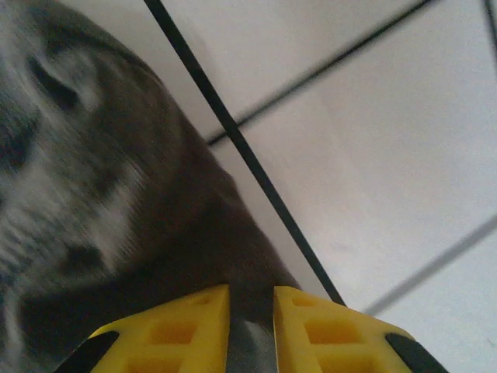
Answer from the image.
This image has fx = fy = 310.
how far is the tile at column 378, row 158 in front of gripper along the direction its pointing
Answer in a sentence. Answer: The fingertips would draw level with the tile at column 378, row 158 after a forward move of 39 mm.
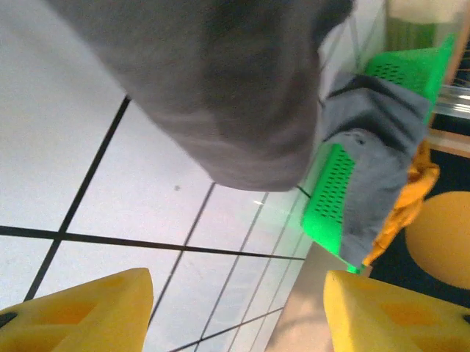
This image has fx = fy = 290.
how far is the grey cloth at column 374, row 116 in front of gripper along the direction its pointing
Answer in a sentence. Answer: The fingertips would draw level with the grey cloth at column 374, row 116 after a forward move of 282 mm.
